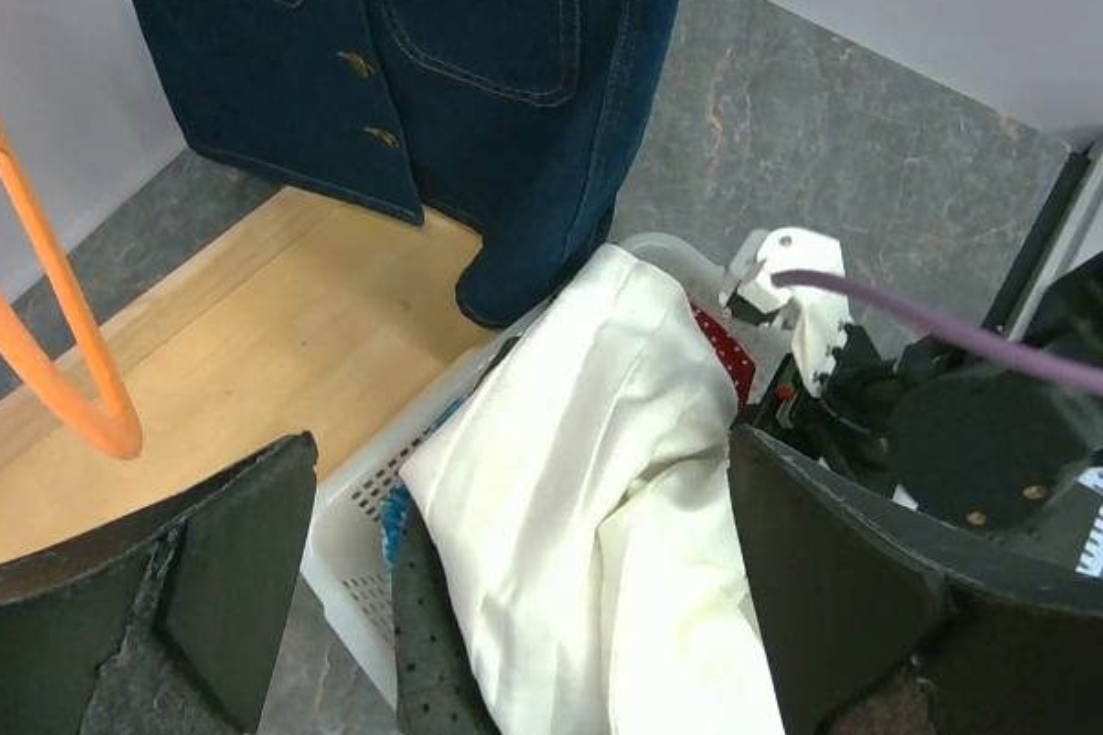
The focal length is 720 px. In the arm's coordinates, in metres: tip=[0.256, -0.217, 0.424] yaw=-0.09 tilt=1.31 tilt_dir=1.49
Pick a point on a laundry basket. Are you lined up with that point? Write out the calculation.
Laundry basket: at (344, 567)
Going straight down, the gripper lands at: (540, 591)
Offset right in the image ≈ -0.128 m
Offset up in the image ≈ 0.025 m
Image right, in the arm's axes = (cos(yaw), sin(yaw)) = (cos(-0.09), sin(-0.09)) = (0.996, -0.090)
Image up, in the arm's axes = (-sin(yaw), cos(yaw)) = (0.090, 0.996)
Move = offset right × image right + offset up × image up = -0.128 × (0.996, -0.090) + 0.025 × (0.090, 0.996) = (-0.125, 0.036) m
Goal = tip + move = (0.256, -0.217) + (-0.125, 0.036) = (0.131, -0.181) m
Distance to move = √((-0.125)² + 0.036²) = 0.130 m
Lined up (within 0.02 m)? 0.130 ≥ 0.02, so no
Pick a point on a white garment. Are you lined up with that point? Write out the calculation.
White garment: at (573, 490)
Going straight down, the gripper lands at: (540, 591)
Offset right in the image ≈ 0.018 m
Offset up in the image ≈ 0.052 m
Image right, in the arm's axes = (cos(yaw), sin(yaw)) = (cos(-0.09), sin(-0.09)) = (0.996, -0.090)
Image up, in the arm's axes = (-sin(yaw), cos(yaw)) = (0.090, 0.996)
Move = offset right × image right + offset up × image up = 0.018 × (0.996, -0.090) + 0.052 × (0.090, 0.996) = (0.023, 0.050) m
Goal = tip + move = (0.256, -0.217) + (0.023, 0.050) = (0.279, -0.167) m
Distance to move = √(0.023² + 0.050²) = 0.055 m
Lined up (within 0.02 m)? 0.055 ≥ 0.02, so no
